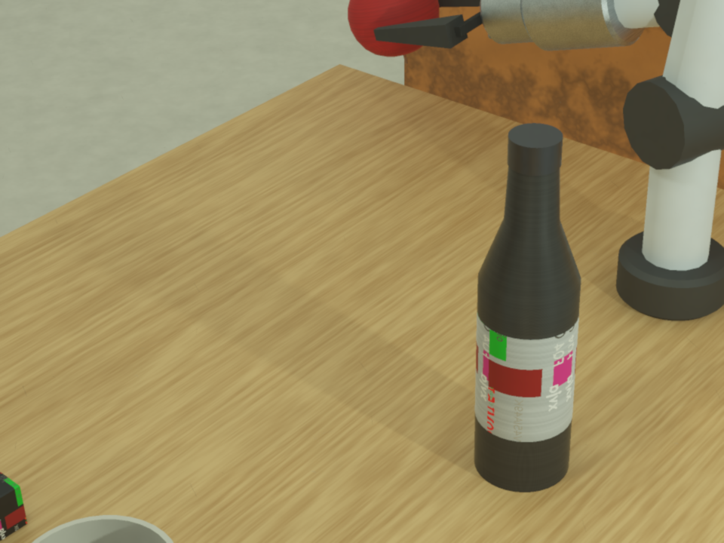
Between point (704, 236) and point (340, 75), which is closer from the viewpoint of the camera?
point (704, 236)

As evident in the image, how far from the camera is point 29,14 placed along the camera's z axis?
3.699 metres

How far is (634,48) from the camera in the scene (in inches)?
52.78

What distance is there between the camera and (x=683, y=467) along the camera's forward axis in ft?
2.969

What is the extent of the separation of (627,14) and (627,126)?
15.2cm

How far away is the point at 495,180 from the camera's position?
1.224 metres

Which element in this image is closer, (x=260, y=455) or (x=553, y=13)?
(x=260, y=455)

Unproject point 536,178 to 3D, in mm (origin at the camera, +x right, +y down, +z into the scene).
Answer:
(96, -51, 788)

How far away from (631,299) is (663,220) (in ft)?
0.215

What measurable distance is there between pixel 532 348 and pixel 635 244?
0.867ft

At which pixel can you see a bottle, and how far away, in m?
[527, 325], 0.822 m

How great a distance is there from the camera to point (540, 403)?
0.852 metres

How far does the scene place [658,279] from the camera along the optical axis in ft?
3.365

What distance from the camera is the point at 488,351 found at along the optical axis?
33.32 inches

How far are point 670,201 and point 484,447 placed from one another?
0.242 metres

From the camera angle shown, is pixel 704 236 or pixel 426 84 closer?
pixel 704 236

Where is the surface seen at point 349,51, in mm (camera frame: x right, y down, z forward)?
(-30, -527, 3450)

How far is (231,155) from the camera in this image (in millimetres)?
1275
